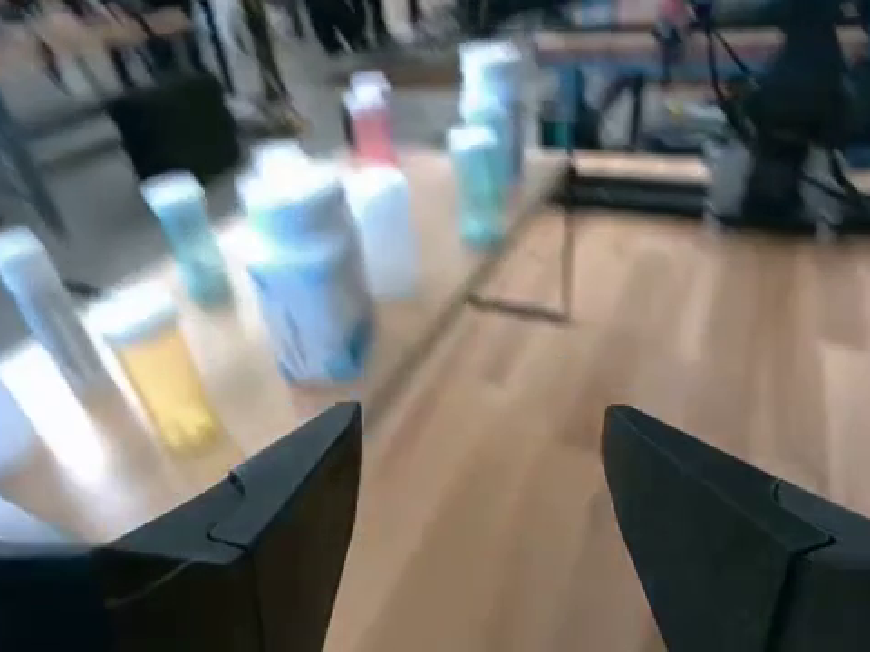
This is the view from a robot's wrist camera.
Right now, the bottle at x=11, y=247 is 219 mm from the gripper tips.
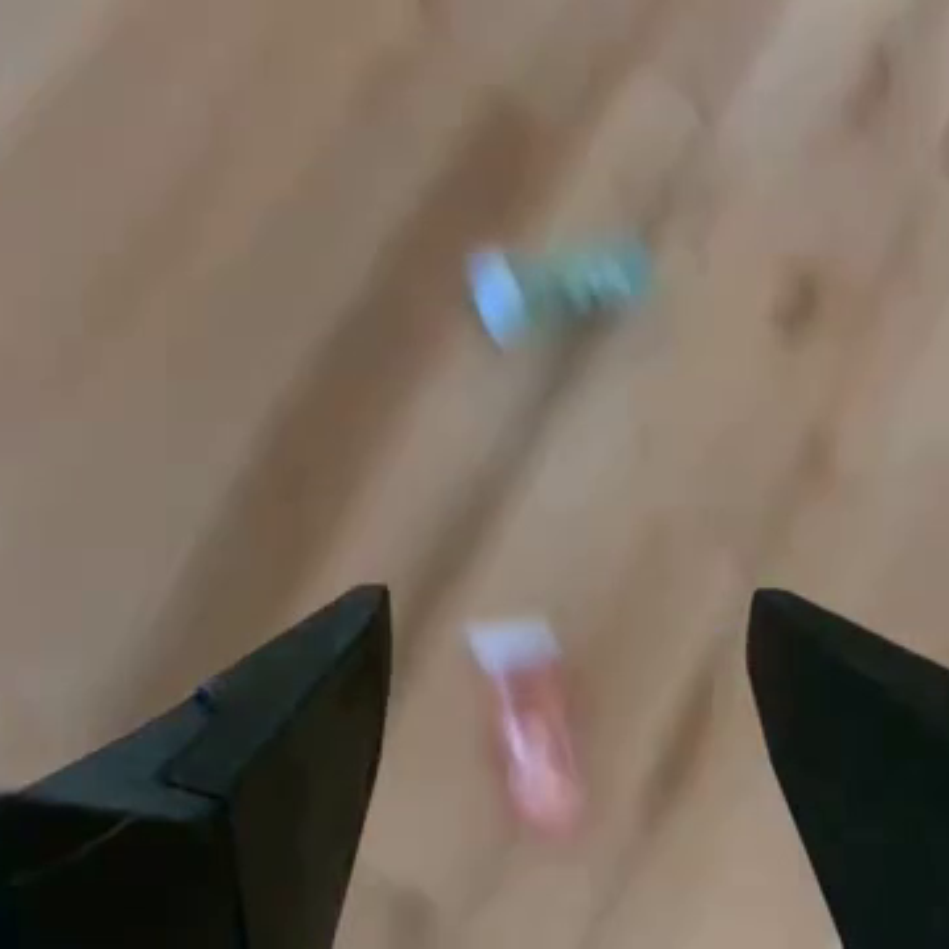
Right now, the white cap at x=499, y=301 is 216 mm from the gripper tips.
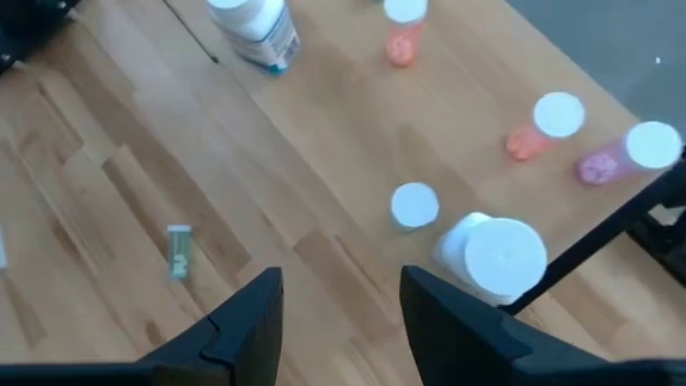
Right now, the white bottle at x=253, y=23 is 213 mm from the gripper tips.
